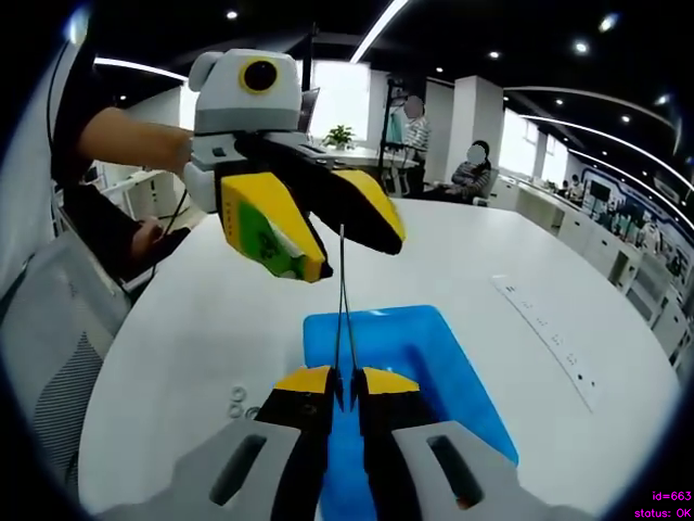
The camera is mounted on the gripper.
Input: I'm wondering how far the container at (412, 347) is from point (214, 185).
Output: approx. 8.4 in
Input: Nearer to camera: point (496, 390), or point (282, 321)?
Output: point (496, 390)
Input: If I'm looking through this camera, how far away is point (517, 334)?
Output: approx. 9.1 in
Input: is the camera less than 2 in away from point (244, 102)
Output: nope
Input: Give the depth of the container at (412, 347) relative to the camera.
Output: approx. 8.4 in
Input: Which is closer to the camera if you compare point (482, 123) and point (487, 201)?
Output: point (487, 201)
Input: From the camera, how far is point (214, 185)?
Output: approx. 3.5 in
